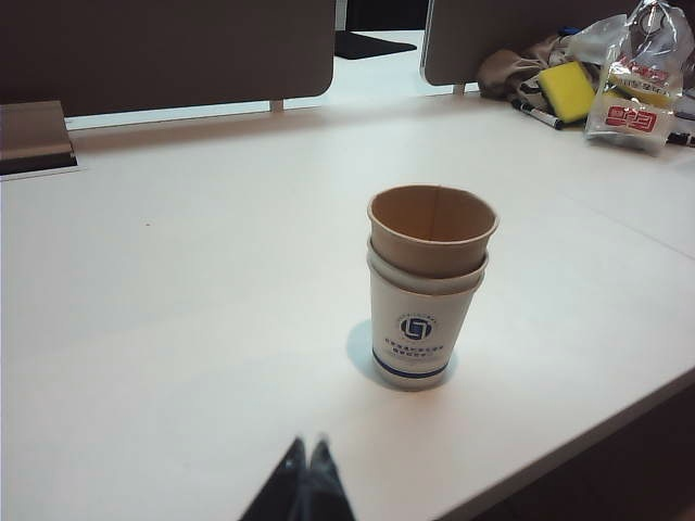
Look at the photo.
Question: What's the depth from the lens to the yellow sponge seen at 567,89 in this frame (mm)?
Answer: About 860 mm.

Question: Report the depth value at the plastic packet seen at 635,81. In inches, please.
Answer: About 30.4 in.

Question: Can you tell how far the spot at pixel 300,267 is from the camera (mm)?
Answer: About 448 mm.

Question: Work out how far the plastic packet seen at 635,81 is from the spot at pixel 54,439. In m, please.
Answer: About 0.869 m.

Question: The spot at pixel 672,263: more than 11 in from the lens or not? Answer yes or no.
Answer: Yes.

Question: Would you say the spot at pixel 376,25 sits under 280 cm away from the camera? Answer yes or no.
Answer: Yes.

